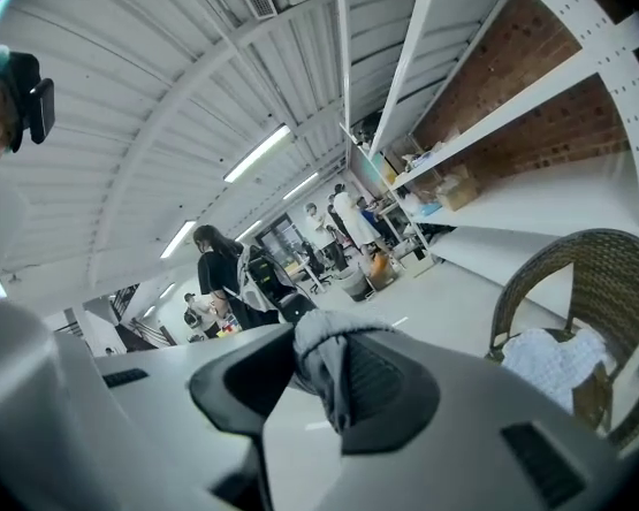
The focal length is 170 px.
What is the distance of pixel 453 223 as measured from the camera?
1017 mm

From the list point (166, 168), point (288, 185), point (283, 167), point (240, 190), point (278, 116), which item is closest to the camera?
point (166, 168)

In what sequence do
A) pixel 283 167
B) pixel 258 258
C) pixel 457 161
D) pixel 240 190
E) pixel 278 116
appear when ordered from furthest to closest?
pixel 283 167 → pixel 240 190 → pixel 278 116 → pixel 457 161 → pixel 258 258

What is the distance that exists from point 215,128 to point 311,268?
3154mm

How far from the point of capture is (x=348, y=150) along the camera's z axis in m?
4.129

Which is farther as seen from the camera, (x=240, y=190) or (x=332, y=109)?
(x=240, y=190)

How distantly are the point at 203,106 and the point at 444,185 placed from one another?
246.4 cm

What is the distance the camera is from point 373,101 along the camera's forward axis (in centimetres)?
133.6

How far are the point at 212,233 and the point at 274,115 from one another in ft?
7.164

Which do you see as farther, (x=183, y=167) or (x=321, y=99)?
(x=321, y=99)

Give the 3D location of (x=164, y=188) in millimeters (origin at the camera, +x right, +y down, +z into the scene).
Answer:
(-2269, -939, 1887)

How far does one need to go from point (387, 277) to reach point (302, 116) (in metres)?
2.952

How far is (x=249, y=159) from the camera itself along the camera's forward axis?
2127 millimetres

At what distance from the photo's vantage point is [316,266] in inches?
155.36

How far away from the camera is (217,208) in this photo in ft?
10.349

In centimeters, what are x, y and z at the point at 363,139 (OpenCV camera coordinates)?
(44.6, -115.4, 149.4)

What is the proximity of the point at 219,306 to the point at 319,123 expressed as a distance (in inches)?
127.10

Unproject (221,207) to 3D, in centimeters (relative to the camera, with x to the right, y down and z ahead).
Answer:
(-207.6, -98.8, 327.7)

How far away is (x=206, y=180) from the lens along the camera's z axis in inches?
95.39

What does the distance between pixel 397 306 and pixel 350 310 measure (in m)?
0.725

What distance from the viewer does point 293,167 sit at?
409.3cm

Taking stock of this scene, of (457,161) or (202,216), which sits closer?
(457,161)

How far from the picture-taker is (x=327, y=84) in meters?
1.959
